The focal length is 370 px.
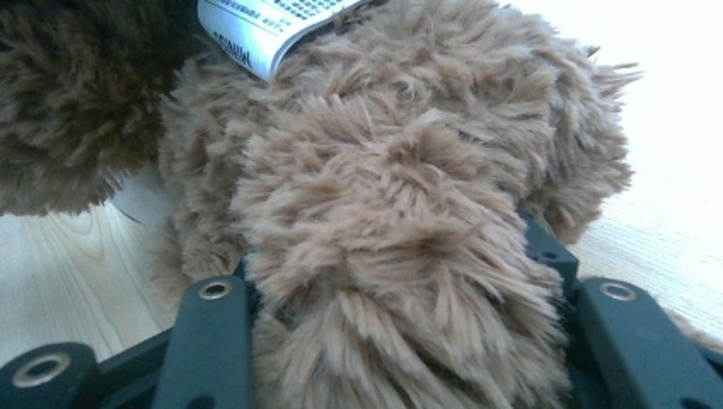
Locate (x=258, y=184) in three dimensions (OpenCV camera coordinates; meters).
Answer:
(-0.022, -0.004, 0.081)

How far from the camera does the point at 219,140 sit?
102mm

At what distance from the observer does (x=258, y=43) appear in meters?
0.10

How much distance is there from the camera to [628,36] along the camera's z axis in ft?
0.97

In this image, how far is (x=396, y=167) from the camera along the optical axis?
0.07m

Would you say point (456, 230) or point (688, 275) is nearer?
point (456, 230)

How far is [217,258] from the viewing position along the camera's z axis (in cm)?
10.8

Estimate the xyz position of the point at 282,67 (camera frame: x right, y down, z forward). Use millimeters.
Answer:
(-20, -36, 96)

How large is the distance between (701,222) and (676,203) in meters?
0.01

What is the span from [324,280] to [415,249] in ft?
0.06

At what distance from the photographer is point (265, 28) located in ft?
0.32

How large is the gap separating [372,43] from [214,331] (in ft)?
0.24

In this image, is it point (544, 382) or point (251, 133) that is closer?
point (544, 382)

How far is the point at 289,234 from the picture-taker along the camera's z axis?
71 mm

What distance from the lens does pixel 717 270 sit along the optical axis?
0.447ft

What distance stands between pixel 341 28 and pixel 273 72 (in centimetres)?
2.1

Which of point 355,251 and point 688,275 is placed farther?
point 688,275

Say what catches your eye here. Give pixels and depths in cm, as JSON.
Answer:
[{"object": "white label", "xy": [258, 26], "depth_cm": 9.8}]
